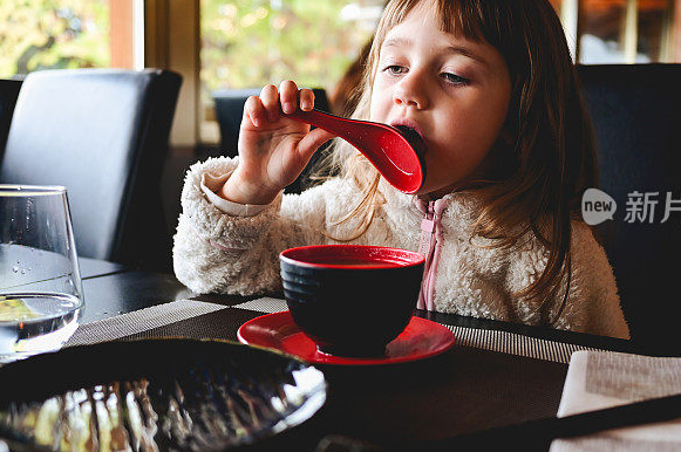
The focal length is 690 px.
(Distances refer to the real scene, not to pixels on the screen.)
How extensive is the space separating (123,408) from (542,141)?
32.6 inches

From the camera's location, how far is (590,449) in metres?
0.36

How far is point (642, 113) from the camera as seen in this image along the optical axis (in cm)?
113

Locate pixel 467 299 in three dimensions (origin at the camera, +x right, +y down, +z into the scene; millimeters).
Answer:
(182, 105, 993)

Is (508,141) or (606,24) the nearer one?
(508,141)

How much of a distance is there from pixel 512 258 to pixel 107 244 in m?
0.71

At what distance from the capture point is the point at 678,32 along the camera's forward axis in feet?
30.0

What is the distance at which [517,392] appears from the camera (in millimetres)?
488

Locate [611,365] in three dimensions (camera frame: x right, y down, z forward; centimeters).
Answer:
(20, 10, 51)

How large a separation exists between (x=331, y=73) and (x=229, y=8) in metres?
0.99

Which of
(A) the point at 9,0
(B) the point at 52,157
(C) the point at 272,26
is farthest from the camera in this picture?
(C) the point at 272,26

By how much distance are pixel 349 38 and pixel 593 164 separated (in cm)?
282

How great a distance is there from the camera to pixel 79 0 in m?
2.34

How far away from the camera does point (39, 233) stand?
0.51 m

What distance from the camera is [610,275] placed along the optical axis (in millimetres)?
1054

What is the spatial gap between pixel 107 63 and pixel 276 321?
2.05 meters

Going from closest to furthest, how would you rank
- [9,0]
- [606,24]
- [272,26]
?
1. [9,0]
2. [272,26]
3. [606,24]

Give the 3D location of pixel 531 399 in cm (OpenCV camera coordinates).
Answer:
(13, 12, 48)

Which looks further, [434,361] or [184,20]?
[184,20]

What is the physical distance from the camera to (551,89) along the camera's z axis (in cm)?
105

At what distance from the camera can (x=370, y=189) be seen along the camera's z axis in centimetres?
114

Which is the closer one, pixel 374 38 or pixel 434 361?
pixel 434 361

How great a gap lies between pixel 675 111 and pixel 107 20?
198cm
